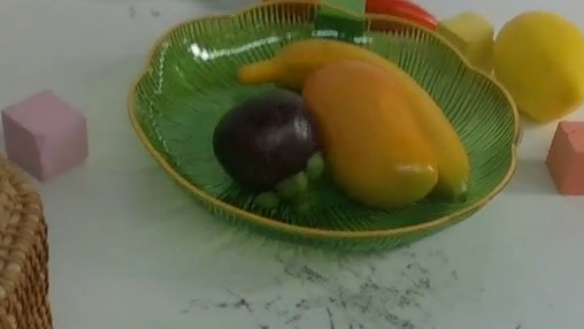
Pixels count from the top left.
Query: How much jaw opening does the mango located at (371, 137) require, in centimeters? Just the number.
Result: 6.4
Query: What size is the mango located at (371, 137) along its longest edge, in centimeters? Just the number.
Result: 10.1
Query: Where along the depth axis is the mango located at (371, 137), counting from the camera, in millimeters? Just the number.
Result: 613
